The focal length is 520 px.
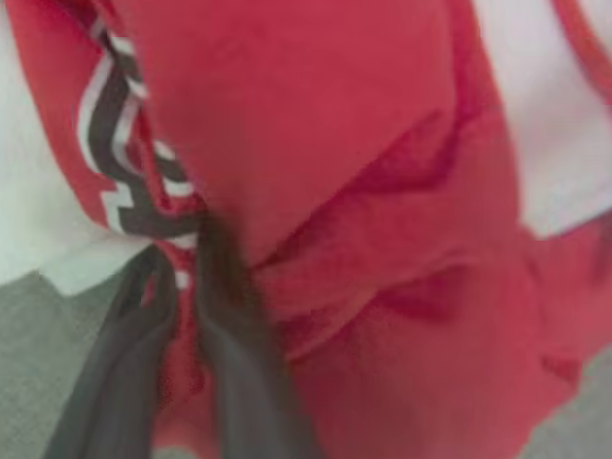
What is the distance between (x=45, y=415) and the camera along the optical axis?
11.7 cm

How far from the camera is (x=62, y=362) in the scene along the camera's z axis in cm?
11.6

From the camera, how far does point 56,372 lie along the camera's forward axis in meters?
0.116

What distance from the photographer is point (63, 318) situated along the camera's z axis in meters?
0.114

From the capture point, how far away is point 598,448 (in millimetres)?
168

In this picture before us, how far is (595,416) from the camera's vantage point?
0.165 metres

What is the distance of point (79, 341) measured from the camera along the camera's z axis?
116 millimetres
